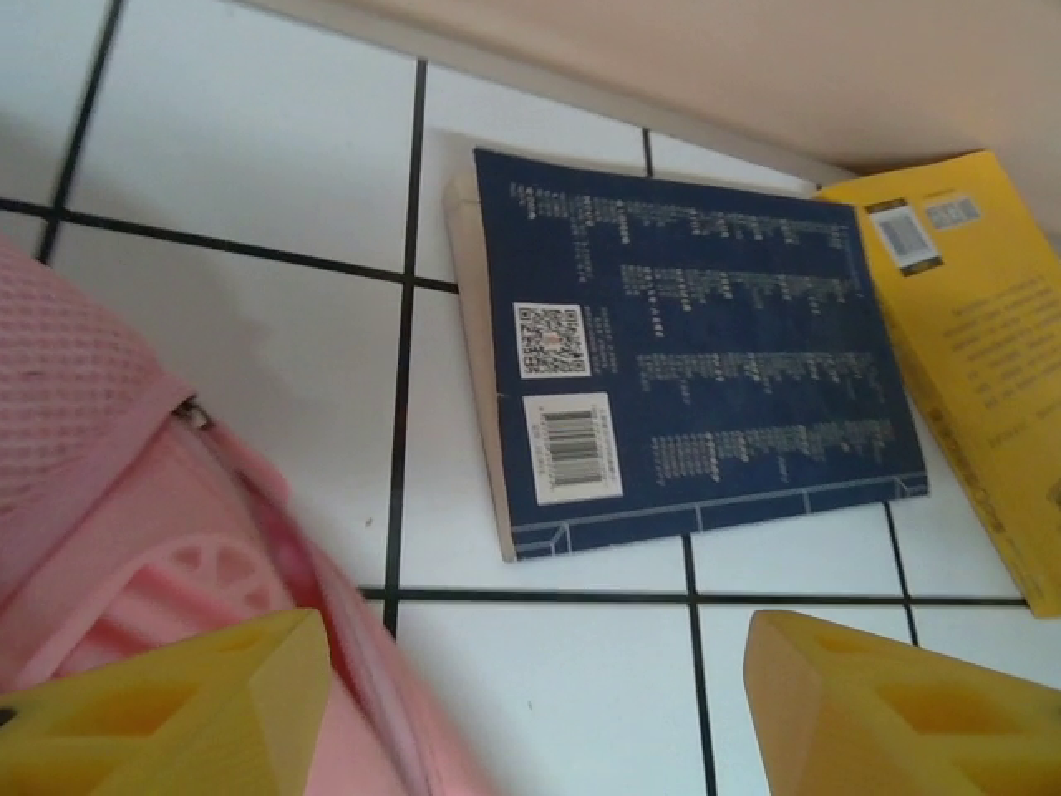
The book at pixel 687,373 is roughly 12.9cm across.
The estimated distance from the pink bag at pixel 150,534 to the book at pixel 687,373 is 16.8cm.
